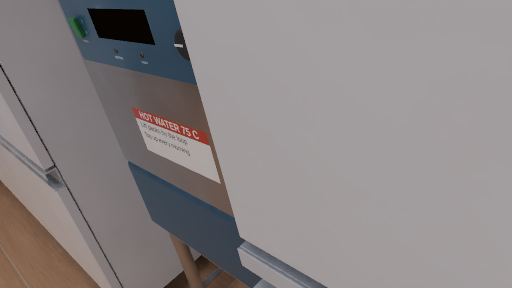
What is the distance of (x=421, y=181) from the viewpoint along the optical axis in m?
0.11

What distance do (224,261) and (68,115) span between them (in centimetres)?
35.4

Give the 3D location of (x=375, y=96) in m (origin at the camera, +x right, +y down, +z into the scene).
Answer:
(0.032, -0.013, 0.104)

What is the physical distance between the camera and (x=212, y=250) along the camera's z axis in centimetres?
58.3

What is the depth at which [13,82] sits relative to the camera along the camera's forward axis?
0.57 m

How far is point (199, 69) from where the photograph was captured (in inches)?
6.09

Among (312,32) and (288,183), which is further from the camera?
(288,183)

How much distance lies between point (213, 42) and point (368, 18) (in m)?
0.06

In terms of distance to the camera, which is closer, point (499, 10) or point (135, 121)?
point (499, 10)

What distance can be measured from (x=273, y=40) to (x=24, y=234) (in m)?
1.50

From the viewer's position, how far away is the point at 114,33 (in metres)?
0.45

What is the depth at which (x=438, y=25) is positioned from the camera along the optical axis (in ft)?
0.27

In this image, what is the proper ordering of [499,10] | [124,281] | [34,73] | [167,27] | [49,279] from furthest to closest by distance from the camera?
[49,279] → [124,281] → [34,73] → [167,27] → [499,10]

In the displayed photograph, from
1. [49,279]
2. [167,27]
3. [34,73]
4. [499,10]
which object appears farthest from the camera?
[49,279]

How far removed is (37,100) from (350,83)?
2.029 feet

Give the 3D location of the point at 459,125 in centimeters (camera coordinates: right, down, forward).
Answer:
(4.9, -0.4, 9.1)

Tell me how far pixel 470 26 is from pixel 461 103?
0.02 metres

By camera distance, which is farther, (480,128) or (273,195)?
(273,195)

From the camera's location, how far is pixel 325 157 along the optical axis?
12.9 centimetres

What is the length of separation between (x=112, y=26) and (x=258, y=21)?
0.37 meters

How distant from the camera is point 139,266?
0.82m

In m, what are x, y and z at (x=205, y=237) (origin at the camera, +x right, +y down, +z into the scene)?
(-0.076, 0.141, 0.576)

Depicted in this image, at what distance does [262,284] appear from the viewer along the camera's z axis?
0.23 m
